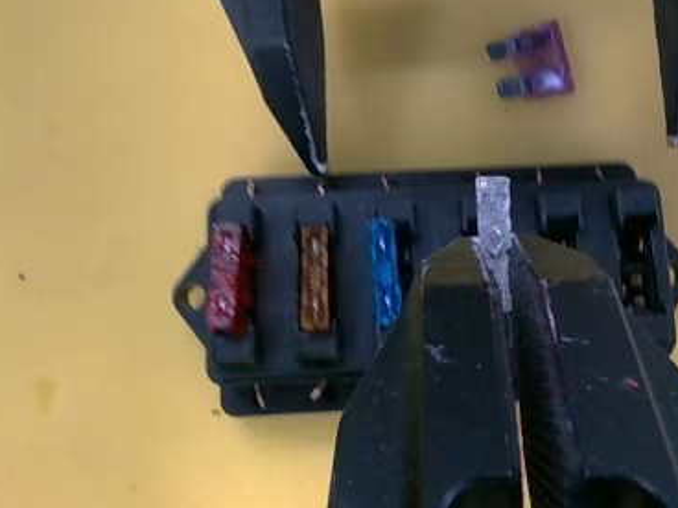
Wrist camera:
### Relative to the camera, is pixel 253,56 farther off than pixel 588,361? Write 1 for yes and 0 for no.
1

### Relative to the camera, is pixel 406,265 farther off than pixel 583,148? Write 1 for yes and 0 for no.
0

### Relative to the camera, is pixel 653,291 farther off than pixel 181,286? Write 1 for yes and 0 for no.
0

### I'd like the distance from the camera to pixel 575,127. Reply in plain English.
Close to 16.6 centimeters.

